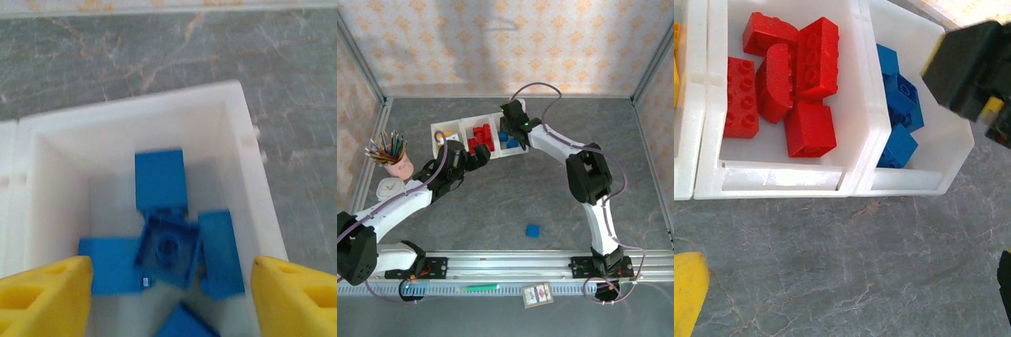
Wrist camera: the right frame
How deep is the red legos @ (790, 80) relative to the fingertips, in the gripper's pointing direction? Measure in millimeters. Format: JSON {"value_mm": 186}
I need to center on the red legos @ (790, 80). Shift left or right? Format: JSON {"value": "left"}
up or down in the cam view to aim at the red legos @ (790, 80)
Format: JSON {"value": "up"}
